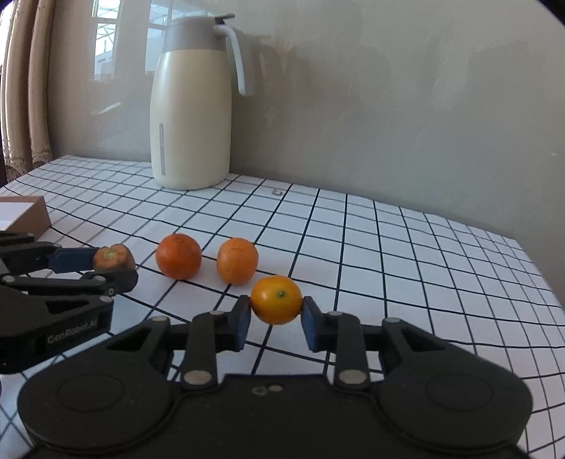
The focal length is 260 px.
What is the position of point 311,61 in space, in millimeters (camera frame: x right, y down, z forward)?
(57, -285, 348)

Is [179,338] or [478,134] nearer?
[179,338]

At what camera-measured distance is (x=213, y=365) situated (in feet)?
0.20

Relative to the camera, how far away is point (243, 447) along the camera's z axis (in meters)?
0.04

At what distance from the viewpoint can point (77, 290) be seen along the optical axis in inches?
4.41

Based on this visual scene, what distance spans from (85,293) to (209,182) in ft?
0.98

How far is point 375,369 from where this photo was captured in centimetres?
15.2

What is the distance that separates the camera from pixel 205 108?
33.0 cm

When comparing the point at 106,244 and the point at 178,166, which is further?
the point at 178,166

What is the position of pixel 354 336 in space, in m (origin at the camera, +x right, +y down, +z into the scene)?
(0.025, 0.031, 0.078)

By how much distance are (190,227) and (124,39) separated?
494 mm

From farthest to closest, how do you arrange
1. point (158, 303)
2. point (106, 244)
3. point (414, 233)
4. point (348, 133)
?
point (348, 133), point (414, 233), point (106, 244), point (158, 303)

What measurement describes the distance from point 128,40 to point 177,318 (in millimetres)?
586

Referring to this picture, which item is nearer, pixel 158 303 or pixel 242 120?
pixel 158 303

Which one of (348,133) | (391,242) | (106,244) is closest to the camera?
(106,244)

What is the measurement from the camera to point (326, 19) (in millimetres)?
302

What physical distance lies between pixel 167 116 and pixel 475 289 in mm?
463

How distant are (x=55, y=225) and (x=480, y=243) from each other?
2.134 feet

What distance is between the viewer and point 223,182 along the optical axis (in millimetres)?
425

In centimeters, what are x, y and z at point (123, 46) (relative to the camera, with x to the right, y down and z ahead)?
(-33.7, -42.8, 38.8)

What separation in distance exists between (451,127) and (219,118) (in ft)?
1.22

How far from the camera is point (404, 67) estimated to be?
311mm

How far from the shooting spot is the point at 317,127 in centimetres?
40.1
